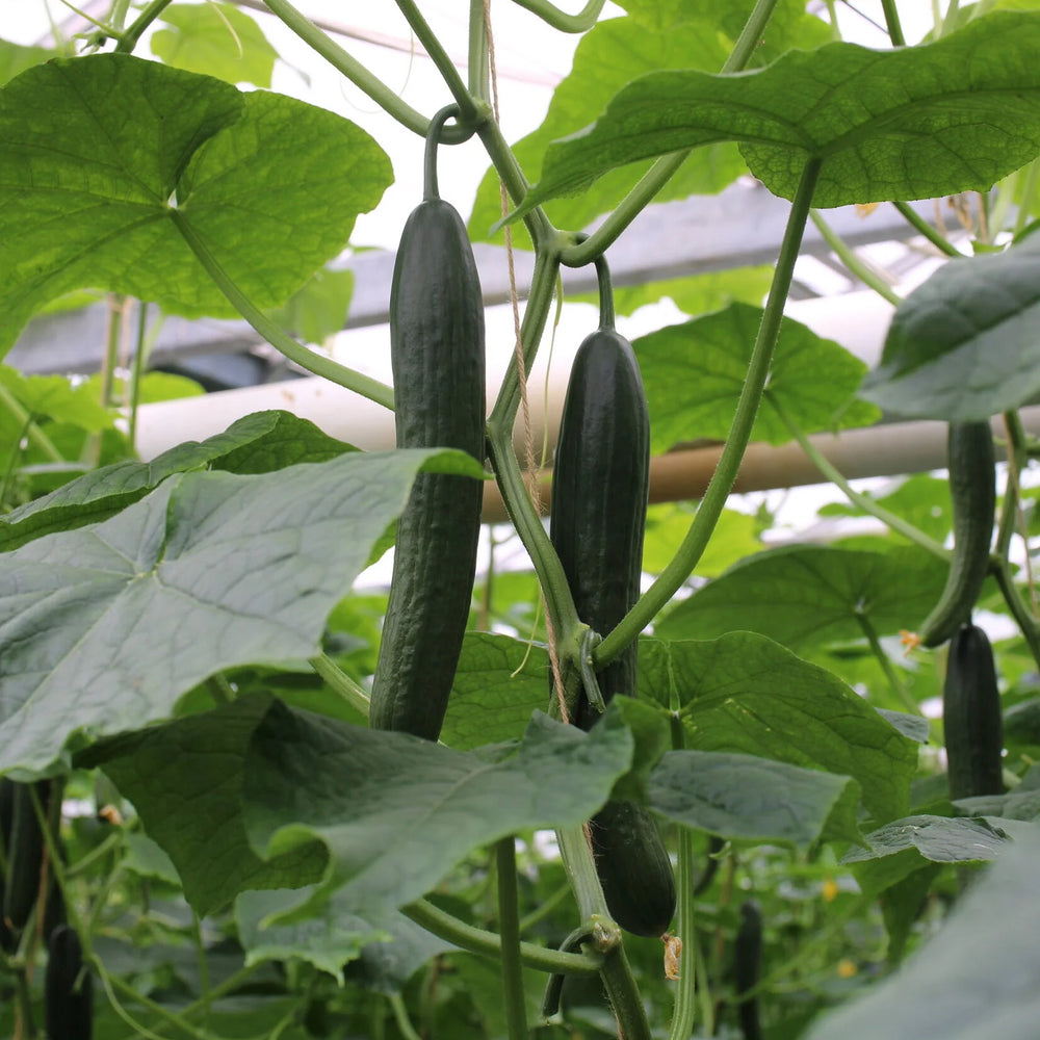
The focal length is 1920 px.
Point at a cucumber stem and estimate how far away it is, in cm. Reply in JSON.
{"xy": [494, 941], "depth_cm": 97.3}
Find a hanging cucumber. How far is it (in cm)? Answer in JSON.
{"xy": [612, 581], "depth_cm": 104.2}
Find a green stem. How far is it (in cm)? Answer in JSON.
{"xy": [732, 438], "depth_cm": 102.8}
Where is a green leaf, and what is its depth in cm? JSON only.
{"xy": [415, 797], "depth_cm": 84.9}
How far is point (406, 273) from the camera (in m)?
1.039
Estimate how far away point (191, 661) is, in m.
0.835
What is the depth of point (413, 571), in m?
0.995
